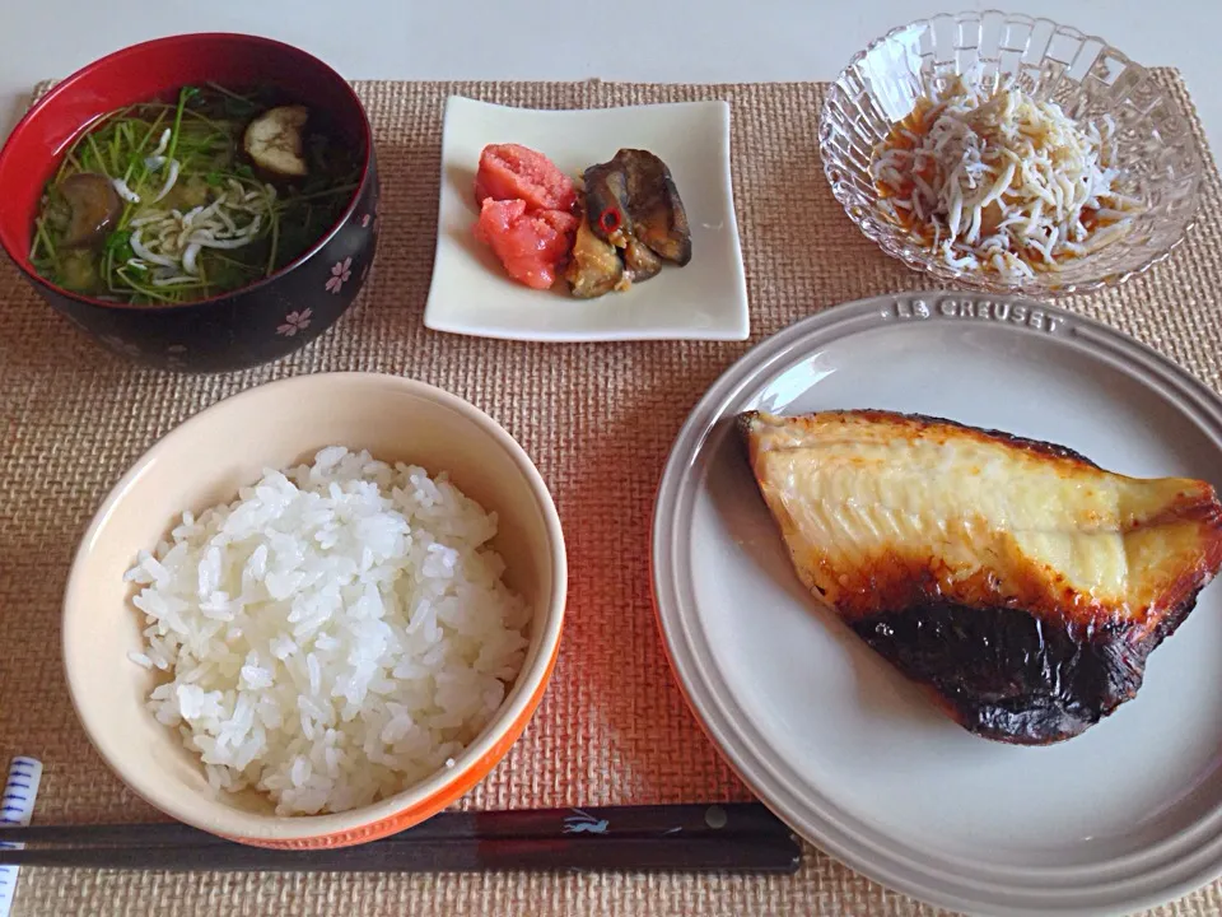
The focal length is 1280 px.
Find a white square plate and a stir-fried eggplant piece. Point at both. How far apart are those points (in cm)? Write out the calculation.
White square plate: at (574, 152), depth ~ 42.1 cm
Stir-fried eggplant piece: at (638, 204), depth ~ 40.1 cm
Offset across the image ~ 3.0 cm
Depth offset = 42.1 - 40.1 = 2.0 cm
Straight-line distance = sqrt(offset across the image**2 + depth offset**2) = sqrt(3.0**2 + 2.0**2) = 3.6 cm
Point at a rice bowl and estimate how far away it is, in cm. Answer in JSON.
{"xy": [215, 484], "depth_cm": 32.9}
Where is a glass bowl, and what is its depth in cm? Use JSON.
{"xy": [1040, 75], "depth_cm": 44.0}
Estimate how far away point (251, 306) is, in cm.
34.2
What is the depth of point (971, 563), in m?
0.33
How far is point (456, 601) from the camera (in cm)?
31.7
